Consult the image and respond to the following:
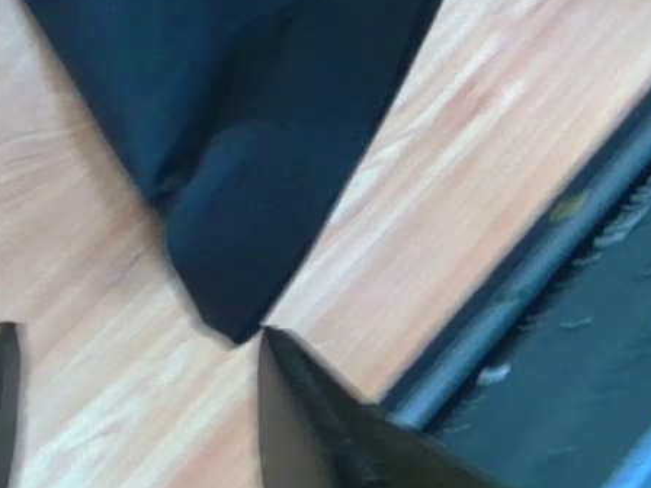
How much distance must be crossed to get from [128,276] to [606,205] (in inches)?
8.21

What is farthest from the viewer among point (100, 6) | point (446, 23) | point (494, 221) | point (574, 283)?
point (574, 283)

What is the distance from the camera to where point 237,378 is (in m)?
0.297

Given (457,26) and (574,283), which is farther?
(574,283)

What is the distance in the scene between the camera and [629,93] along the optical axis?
375mm

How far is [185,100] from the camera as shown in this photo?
24.8 cm

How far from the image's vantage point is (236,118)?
251mm

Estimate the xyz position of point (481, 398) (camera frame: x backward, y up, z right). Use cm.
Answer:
(-37.9, -5.9, 5.7)

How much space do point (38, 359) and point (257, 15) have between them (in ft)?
0.357

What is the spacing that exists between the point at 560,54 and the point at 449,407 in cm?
13.4

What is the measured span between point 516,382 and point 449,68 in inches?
5.46

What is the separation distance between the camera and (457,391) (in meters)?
0.370

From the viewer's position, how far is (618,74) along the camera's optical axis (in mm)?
366

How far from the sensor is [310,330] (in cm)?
31.0

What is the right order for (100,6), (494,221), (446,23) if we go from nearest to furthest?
1. (100,6)
2. (446,23)
3. (494,221)

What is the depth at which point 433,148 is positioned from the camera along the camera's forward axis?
0.318 m

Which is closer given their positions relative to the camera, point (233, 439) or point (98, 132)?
point (98, 132)

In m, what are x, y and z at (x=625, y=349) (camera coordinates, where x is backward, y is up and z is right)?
(-0.425, -0.044, 0.122)

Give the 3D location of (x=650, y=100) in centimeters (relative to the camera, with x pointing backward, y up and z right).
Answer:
(-38.4, 5.4, 11.9)

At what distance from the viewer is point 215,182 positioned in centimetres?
25.4

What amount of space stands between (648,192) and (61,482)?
258mm

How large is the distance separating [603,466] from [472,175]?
178mm
